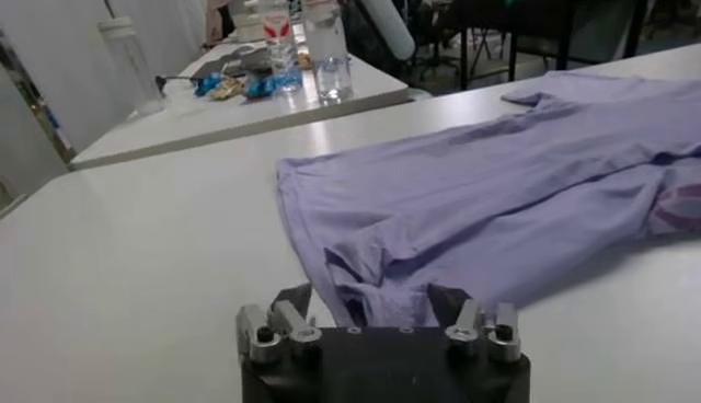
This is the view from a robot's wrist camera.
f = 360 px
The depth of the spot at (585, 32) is 228.4 centimeters.
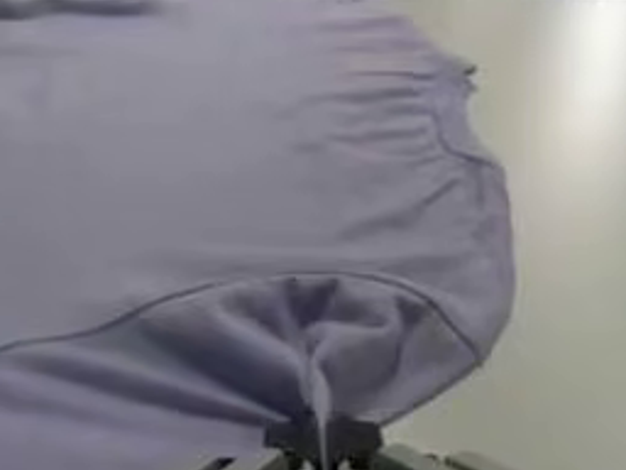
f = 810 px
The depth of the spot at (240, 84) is 45.5 centimeters.
